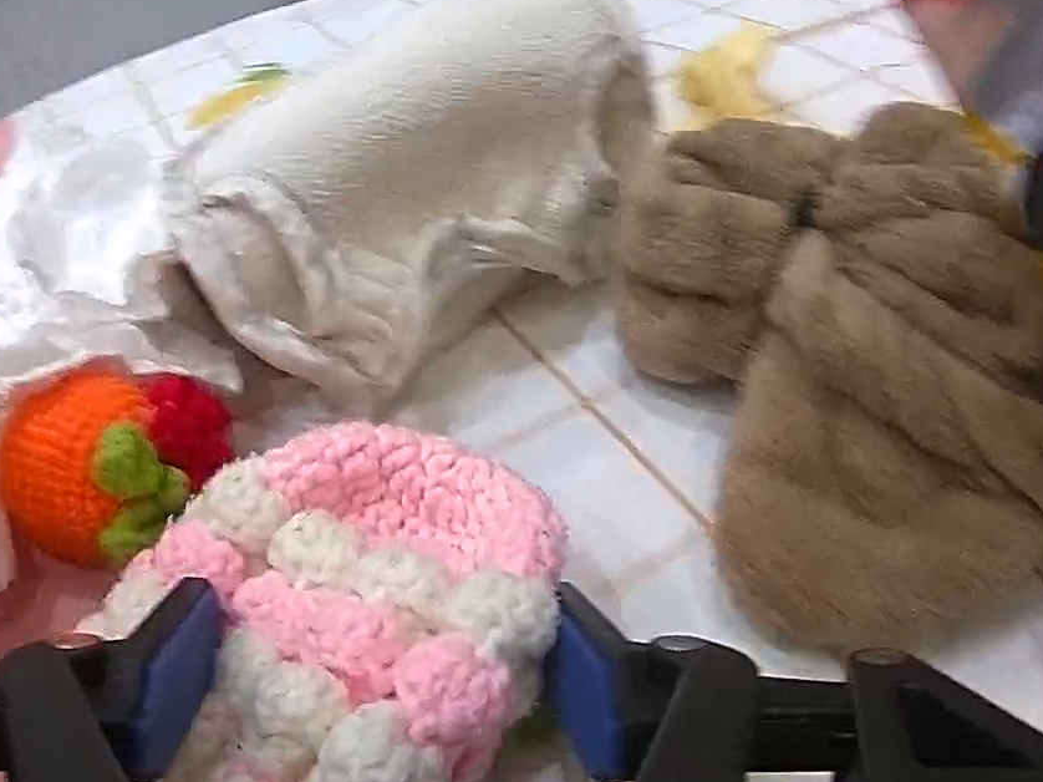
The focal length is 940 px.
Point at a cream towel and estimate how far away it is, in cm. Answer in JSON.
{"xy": [371, 207], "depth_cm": 20.8}
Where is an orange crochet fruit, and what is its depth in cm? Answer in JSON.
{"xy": [54, 499], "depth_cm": 19.0}
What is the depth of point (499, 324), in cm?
24.6
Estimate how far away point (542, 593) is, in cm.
13.7
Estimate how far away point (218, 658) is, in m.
0.133
